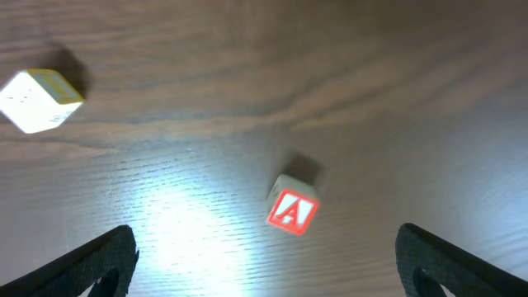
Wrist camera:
Operator: Does aligning the hand with the block seen at (41, 99) involve moving right? Return a boolean.
Robot: False
Operator: How much reach is still needed along the approach axis to get level with the block seen at (41, 99)? (in m)
Robot: 0.095 m
Operator: How far should the fingers shift up or down, in the wrist frame, to be in line with the block seen at (41, 99)? (in m)
Robot: Up: 0.028 m
